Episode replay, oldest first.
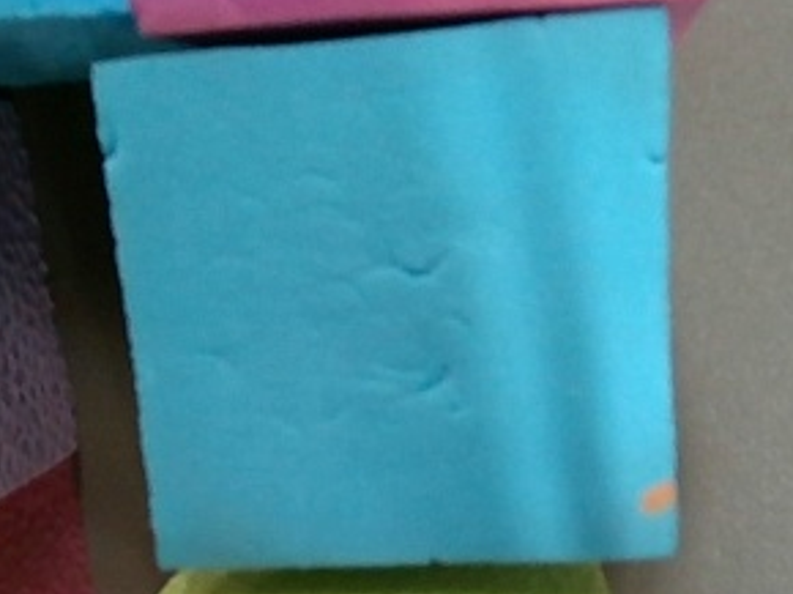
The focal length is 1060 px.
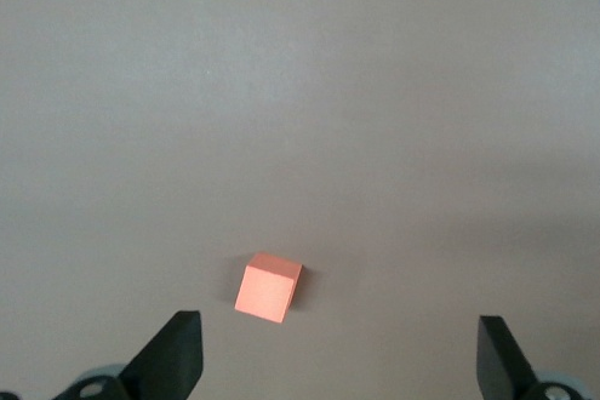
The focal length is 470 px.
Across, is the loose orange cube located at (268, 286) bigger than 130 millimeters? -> No.
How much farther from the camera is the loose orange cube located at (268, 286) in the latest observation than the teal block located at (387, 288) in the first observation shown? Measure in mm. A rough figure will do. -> 467 millimeters.
